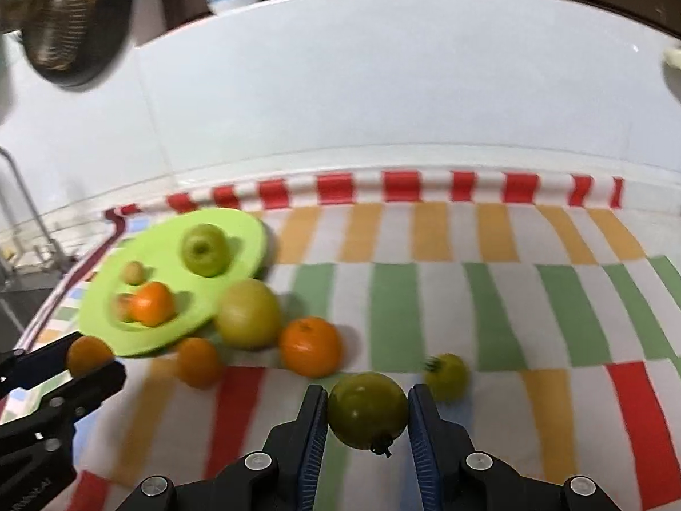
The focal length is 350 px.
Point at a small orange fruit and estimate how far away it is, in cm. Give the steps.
Location: (310, 341)
Edge pixels: (279, 347), (342, 347)
Span in the image = 342 - 279 = 63 px
Physical span: about 4.0 cm
Distance = focal length * physical span / span in the image = 350 * 4.0 / 63 = 22.2 cm
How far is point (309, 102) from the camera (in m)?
0.336
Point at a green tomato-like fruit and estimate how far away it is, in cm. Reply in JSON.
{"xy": [367, 406], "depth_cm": 11.1}
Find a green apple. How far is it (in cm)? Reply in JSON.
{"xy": [205, 249], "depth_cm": 29.1}
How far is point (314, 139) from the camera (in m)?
0.366
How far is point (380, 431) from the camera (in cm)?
10.9
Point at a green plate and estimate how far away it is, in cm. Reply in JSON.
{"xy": [195, 292], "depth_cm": 29.9}
